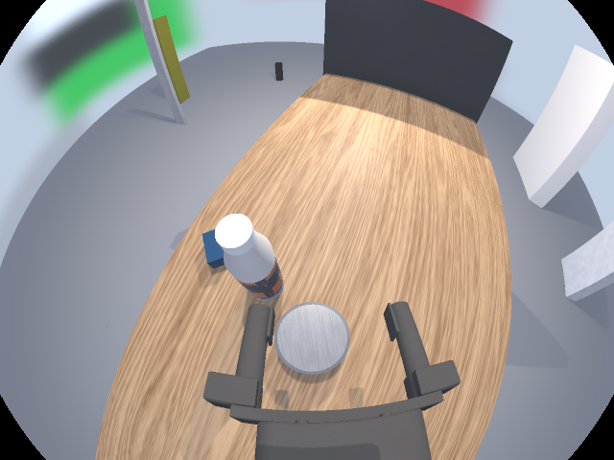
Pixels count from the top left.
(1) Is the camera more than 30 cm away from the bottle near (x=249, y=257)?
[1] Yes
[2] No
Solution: 2
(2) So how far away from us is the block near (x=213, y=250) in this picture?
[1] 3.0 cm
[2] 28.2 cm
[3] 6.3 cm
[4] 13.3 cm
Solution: 2
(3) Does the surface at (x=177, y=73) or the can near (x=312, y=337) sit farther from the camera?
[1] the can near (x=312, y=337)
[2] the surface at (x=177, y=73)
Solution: 2
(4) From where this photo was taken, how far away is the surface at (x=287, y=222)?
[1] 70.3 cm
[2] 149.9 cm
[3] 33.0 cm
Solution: 3
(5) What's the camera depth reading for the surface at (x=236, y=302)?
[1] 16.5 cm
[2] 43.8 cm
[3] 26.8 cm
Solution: 3
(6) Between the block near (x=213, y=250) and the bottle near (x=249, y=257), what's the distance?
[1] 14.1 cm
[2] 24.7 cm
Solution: 1
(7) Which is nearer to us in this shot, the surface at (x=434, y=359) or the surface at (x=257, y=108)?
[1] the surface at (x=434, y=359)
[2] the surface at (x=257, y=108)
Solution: 1
